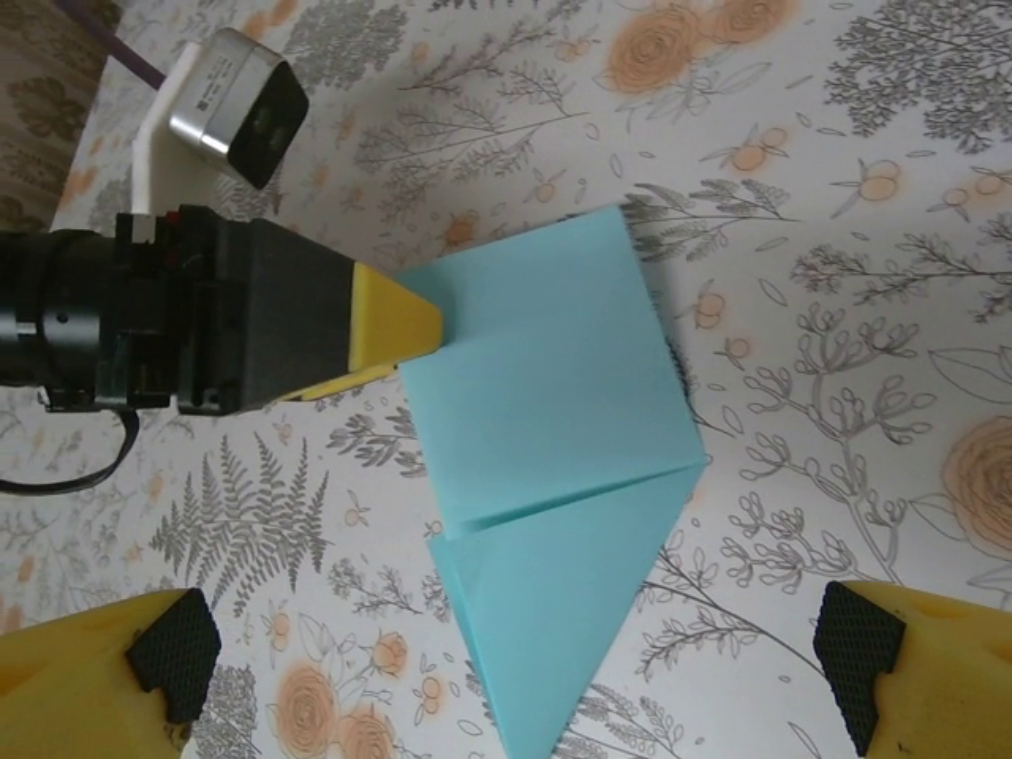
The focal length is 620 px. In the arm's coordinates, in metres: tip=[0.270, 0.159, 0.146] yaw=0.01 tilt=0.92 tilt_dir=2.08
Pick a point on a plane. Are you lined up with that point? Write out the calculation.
Plane: at (546, 381)
Spot straight below the gripper: (733, 600)
Offset right in the picture ≈ -0.051 m
Offset up in the picture ≈ 0.079 m
Picture right, in the arm's axes = (cos(yaw), sin(yaw)) = (cos(0.01), sin(0.01)) = (1.000, 0.010)
Picture up, in the arm's axes = (-sin(yaw), cos(yaw)) = (-0.010, 1.000)
Move = offset right × picture right + offset up × picture up = -0.051 × (1.000, 0.010) + 0.079 × (-0.010, 1.000) = (-0.052, 0.078) m
New position = tip + move = (0.270, 0.159) + (-0.052, 0.078) = (0.218, 0.237) m
Distance to move = √((-0.052)² + 0.078²) = 0.094 m
Lined up (within 0.02 m)? 0.094 ≥ 0.02, so no
